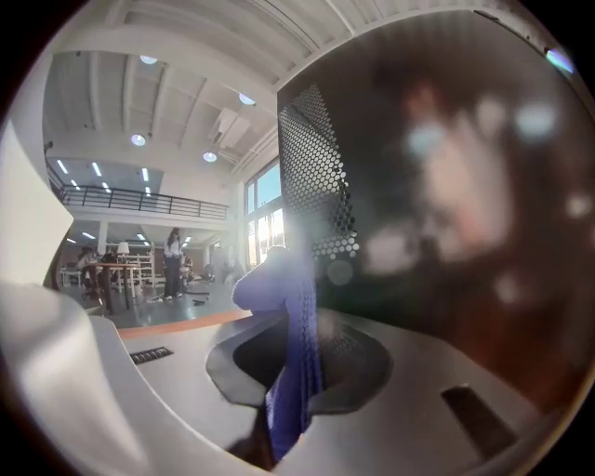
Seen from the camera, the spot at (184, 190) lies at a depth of 4.67 m.
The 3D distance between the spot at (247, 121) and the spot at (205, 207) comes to 4.01 m.
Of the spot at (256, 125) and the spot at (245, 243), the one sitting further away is the spot at (245, 243).
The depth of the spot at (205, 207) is 5.53 m.
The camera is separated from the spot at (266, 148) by 4.47 m.
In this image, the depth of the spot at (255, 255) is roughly 5.52 m.
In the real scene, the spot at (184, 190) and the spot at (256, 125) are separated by 3.88 m, point to point.
